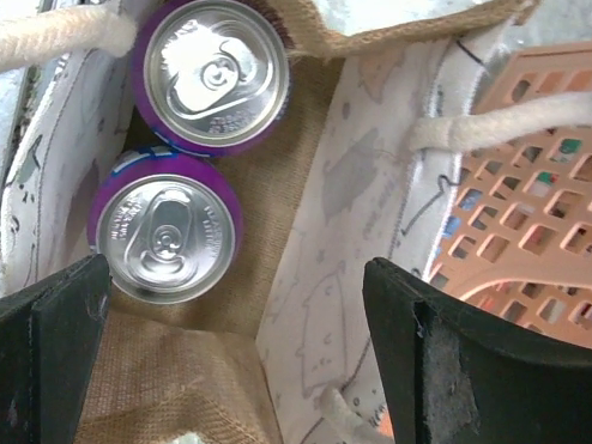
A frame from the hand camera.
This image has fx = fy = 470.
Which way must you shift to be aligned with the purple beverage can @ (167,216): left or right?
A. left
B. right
A. left
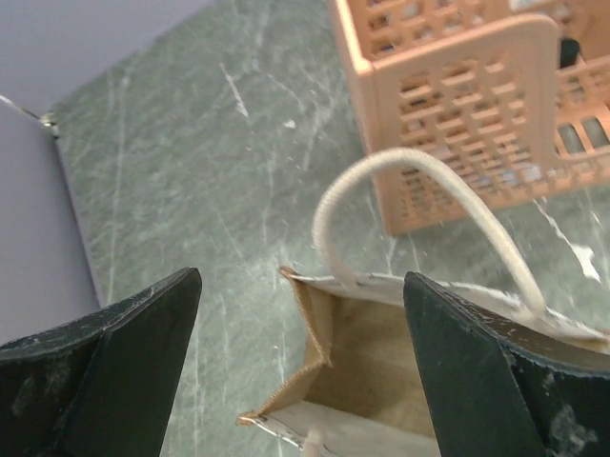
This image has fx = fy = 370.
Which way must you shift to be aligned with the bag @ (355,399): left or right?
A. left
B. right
B. right
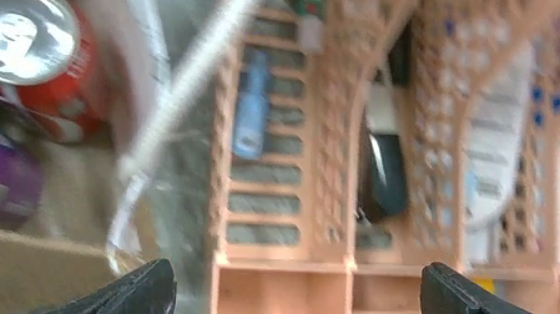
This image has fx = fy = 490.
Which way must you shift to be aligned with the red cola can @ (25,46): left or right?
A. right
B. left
B. left
